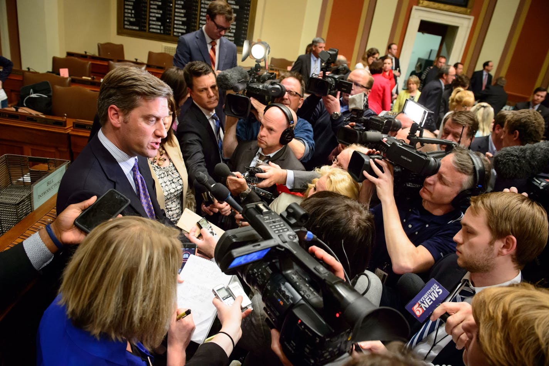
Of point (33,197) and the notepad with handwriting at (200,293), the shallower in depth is the notepad with handwriting at (200,293).
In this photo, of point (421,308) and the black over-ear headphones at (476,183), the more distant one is the black over-ear headphones at (476,183).
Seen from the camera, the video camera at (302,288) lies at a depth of 76.2 cm.
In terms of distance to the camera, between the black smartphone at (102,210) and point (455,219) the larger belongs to point (455,219).
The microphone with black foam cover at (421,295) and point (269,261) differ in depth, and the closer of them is point (269,261).
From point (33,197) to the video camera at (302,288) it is 94.8 cm.
